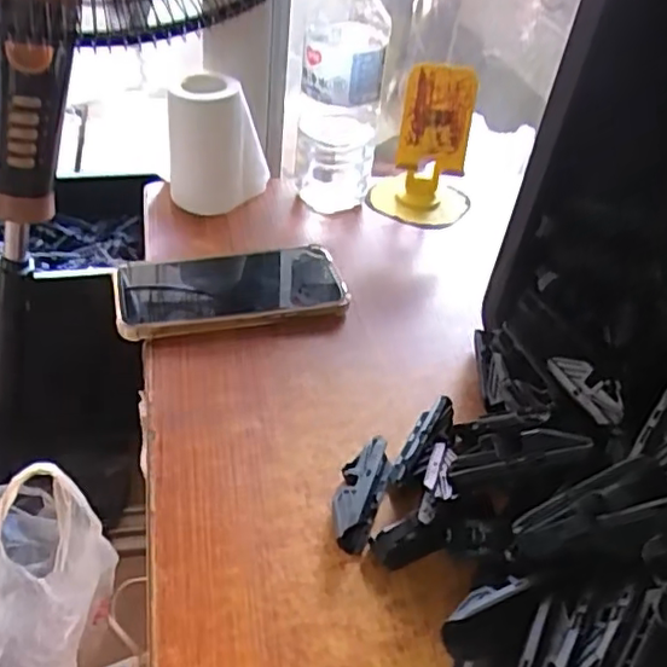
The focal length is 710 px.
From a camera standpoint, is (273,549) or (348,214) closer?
(273,549)

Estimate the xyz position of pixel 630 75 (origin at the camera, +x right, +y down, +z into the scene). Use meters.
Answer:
(0.160, -0.140, 0.393)

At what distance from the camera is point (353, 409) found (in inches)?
18.26

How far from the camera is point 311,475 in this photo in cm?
41.9

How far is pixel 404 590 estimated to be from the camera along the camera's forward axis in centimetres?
37.1

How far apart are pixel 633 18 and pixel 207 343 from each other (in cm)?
32.3

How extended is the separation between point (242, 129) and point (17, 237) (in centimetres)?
31.4

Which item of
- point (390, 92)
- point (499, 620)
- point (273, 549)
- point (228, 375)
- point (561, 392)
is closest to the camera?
point (499, 620)

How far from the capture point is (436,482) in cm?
37.3

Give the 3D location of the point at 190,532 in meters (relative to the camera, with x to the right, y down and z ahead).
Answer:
(-0.076, 0.106, 0.378)

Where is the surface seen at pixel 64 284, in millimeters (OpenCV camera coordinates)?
(-365, -66, 950)

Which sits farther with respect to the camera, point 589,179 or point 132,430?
point 132,430

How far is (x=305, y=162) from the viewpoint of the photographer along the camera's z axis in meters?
0.68

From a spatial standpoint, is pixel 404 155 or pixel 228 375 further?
pixel 404 155

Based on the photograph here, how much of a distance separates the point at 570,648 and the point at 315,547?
13.4cm

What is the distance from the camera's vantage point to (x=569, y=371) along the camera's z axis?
0.43m

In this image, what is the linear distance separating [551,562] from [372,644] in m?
0.09

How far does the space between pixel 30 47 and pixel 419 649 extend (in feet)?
1.69

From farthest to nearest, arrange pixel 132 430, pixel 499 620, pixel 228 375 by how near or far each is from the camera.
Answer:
1. pixel 132 430
2. pixel 228 375
3. pixel 499 620

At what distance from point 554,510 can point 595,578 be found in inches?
1.32

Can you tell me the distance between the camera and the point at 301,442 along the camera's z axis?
437mm

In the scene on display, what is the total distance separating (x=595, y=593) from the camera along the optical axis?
0.32 meters

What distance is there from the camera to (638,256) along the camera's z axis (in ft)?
1.41
